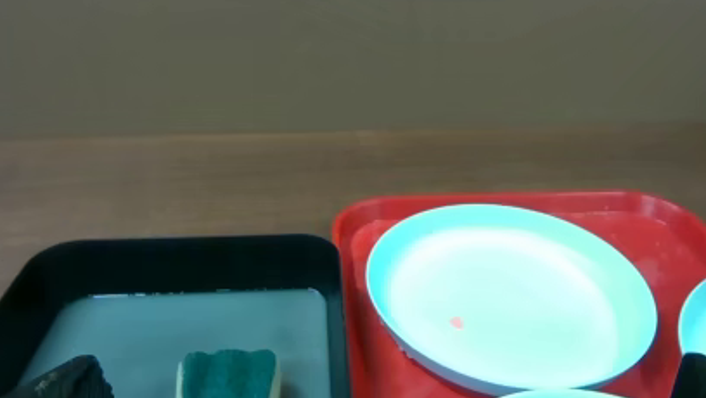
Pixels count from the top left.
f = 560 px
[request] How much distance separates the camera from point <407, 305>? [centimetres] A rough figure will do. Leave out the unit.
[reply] 37
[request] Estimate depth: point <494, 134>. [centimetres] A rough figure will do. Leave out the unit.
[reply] 63
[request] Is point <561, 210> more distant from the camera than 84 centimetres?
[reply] No.
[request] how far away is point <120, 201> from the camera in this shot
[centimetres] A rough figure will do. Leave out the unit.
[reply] 50
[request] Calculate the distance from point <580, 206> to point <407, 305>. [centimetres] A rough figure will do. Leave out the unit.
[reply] 20
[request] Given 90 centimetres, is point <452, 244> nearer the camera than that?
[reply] Yes.
